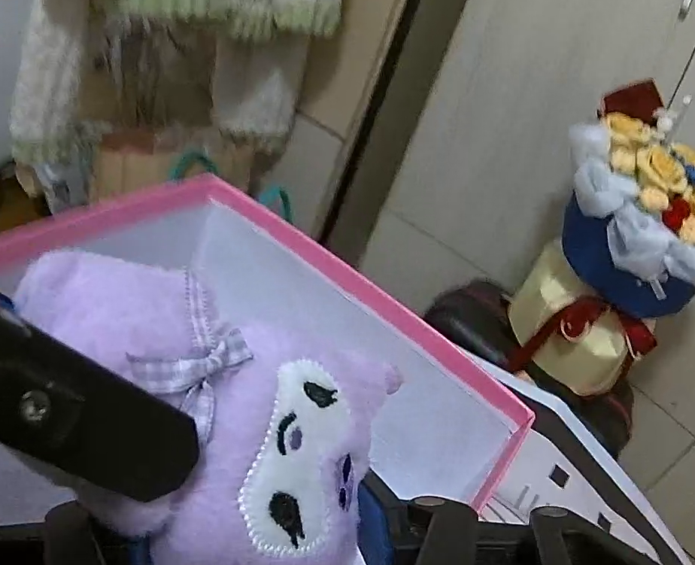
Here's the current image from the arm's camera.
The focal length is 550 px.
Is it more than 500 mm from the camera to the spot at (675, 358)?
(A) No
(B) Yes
(B) Yes
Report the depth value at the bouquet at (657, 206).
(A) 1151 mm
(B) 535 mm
(B) 535 mm
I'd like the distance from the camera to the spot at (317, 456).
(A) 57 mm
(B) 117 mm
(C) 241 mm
(B) 117 mm
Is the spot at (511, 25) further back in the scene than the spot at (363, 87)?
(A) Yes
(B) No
(B) No
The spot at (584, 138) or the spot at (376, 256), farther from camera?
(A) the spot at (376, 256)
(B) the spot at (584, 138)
(A) the spot at (376, 256)
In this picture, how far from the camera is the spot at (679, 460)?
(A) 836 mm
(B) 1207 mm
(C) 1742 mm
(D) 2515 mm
(A) 836 mm
